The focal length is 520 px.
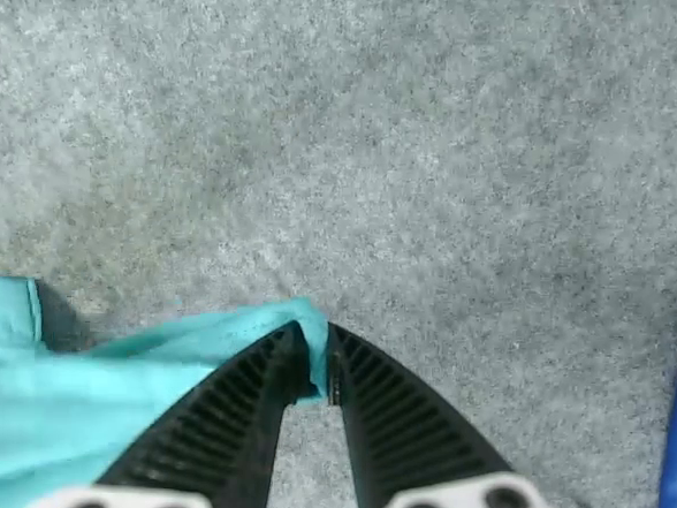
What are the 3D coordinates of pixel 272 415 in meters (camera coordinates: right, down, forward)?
(-0.013, 0.032, 0.106)

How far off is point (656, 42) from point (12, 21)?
26.9 centimetres

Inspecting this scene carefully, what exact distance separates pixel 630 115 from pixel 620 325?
88 millimetres

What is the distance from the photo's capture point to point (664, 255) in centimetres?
21.7

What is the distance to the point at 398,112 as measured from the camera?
0.219 m

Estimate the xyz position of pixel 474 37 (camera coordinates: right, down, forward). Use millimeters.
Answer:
(54, -86, 208)

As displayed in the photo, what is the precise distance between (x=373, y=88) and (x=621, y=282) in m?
0.133

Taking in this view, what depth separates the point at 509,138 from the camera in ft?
0.705

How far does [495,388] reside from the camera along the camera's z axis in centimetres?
24.0

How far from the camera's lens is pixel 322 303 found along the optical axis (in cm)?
24.2

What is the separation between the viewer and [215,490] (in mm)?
80

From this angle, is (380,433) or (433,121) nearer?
(380,433)

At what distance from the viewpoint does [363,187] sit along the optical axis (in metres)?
0.228

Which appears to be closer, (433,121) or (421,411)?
(421,411)

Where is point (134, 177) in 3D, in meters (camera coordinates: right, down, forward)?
(-0.094, -0.035, 0.240)

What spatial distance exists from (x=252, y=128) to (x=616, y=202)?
156 millimetres

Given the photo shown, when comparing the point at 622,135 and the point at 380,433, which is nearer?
the point at 380,433

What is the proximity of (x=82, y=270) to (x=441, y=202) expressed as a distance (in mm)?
173

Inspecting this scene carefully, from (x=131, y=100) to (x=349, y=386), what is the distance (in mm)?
183

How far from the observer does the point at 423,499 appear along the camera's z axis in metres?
0.076

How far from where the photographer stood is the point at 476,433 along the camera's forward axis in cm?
9.0
